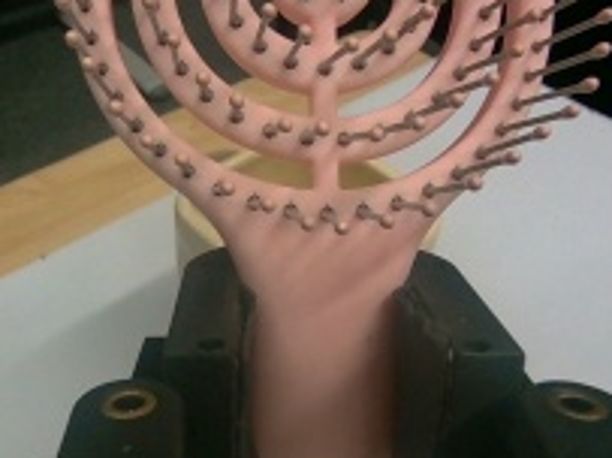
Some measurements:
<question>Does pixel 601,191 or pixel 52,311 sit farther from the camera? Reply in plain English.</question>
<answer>Pixel 601,191, I'd say.</answer>
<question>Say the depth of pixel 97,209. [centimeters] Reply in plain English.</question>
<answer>The depth is 42.8 centimeters.</answer>
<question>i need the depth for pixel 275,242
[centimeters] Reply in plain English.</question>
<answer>Its depth is about 8.9 centimeters.</answer>
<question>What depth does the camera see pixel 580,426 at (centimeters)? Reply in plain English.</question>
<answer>About 6.8 centimeters from the camera.</answer>
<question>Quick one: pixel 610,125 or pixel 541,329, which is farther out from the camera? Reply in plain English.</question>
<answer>Pixel 610,125 is further away.</answer>
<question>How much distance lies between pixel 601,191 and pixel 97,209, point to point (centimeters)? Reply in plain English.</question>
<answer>approx 33.9 centimeters</answer>
